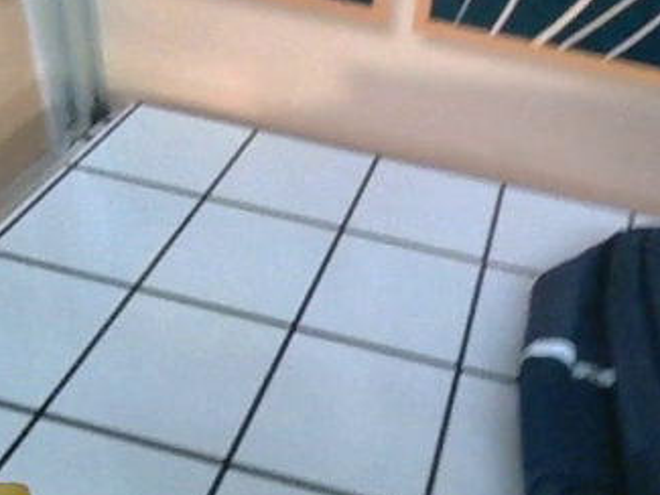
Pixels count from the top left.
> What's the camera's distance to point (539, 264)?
Its depth is about 53.5 cm.
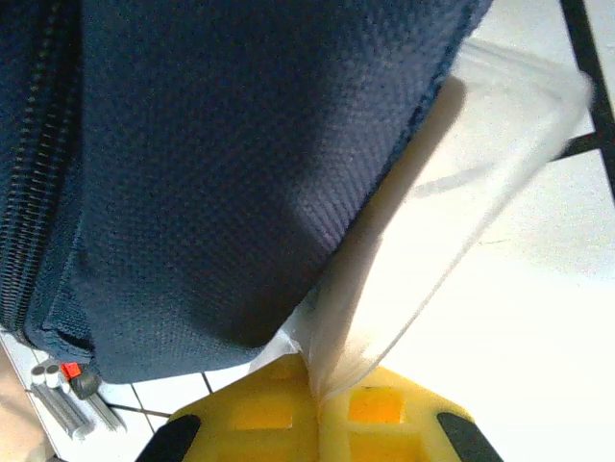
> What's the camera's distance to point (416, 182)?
Its depth is about 6.7 cm.
